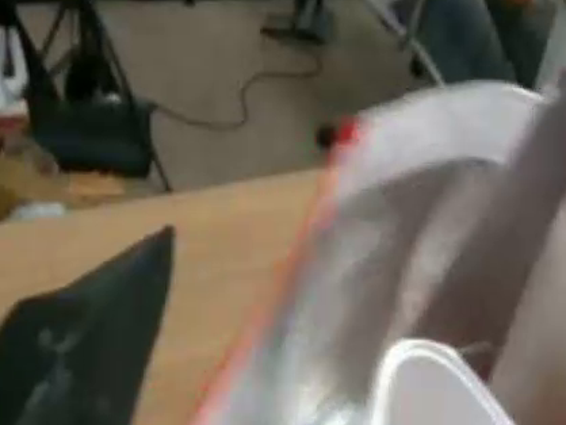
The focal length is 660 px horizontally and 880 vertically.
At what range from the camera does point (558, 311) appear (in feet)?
1.24

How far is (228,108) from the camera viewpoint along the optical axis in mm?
2531

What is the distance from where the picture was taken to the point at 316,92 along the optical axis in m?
2.72

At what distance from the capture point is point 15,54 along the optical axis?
6.302ft

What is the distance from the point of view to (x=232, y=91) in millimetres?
2627

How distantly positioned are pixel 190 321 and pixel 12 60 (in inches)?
60.04

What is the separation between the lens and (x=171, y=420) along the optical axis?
0.50 meters

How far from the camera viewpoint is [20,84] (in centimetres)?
186.0

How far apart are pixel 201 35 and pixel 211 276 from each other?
236.6 centimetres

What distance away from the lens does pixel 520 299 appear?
388mm

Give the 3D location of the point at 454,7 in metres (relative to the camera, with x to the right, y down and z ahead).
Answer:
(0.487, -0.434, 1.845)

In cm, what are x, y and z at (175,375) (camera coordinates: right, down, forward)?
(-8.3, 9.7, 52.6)

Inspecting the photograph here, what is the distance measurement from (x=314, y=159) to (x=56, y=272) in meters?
1.82

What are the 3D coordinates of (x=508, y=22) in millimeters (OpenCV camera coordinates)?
(665, -420, 1899)

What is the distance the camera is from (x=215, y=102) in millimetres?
2547
